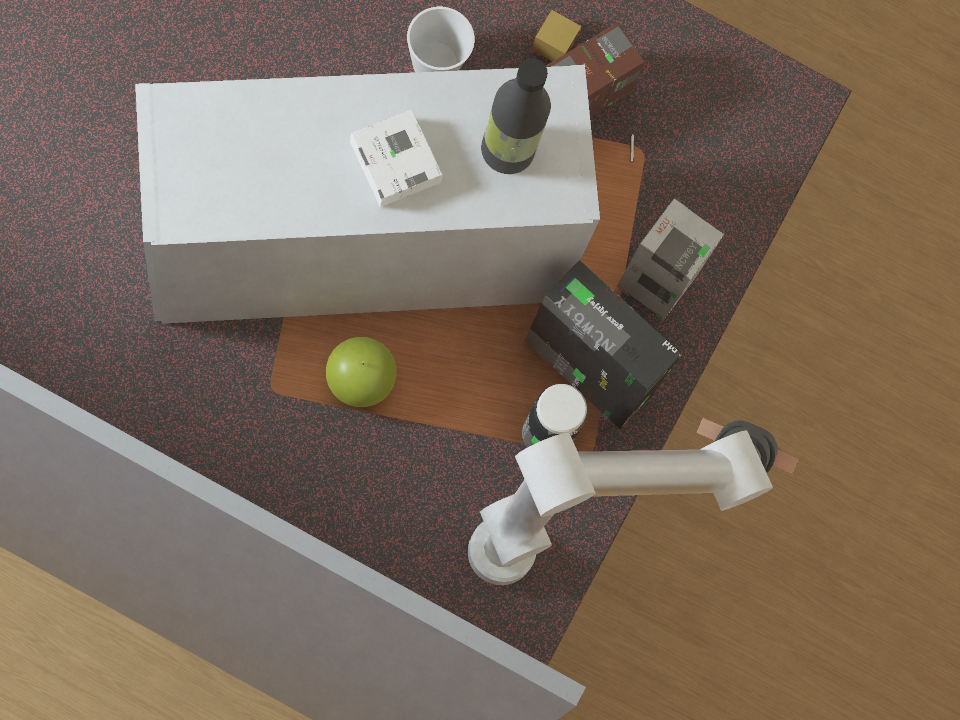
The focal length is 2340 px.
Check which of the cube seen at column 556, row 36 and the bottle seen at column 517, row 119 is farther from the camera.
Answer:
The cube is more distant.
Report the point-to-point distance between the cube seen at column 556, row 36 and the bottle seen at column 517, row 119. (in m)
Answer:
That's roughly 0.52 m.
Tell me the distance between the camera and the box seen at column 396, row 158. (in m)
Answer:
That's 2.53 m.
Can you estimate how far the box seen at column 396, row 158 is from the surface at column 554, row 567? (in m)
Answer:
My estimate is 0.57 m.
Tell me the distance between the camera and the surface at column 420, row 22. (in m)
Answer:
It's roughly 2.88 m from the lens.
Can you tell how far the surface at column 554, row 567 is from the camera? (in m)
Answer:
Close to 2.80 m.
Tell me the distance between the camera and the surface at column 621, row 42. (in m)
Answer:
Looks like 2.86 m.
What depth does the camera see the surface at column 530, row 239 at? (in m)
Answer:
2.61 m or so.
